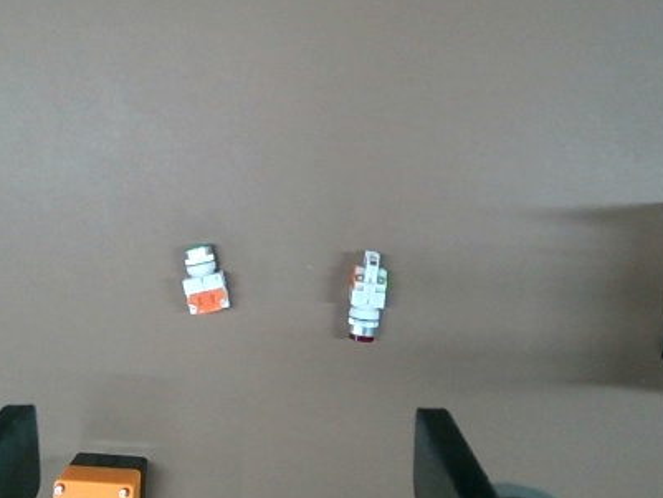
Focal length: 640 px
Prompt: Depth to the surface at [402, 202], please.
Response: 631 mm

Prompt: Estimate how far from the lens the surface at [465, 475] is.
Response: 126 mm

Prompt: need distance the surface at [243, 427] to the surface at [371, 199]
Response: 255 mm

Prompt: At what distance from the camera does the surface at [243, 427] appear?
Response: 633 mm

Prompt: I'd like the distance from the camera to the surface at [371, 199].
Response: 628 mm

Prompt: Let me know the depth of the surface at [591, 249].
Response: 651 mm

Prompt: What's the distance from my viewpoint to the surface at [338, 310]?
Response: 633 mm

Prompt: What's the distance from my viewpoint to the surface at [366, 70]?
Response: 617 mm

